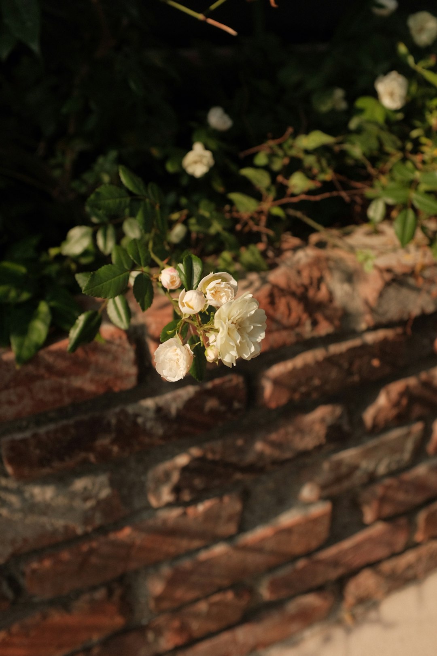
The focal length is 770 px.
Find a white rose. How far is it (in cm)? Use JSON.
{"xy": [239, 329], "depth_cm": 52.3}
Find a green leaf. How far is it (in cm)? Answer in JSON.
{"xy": [29, 330], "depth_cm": 63.7}
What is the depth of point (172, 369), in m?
0.520
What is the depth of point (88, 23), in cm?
78.8
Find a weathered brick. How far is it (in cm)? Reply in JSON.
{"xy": [134, 546], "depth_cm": 76.4}
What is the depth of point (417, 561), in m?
1.001
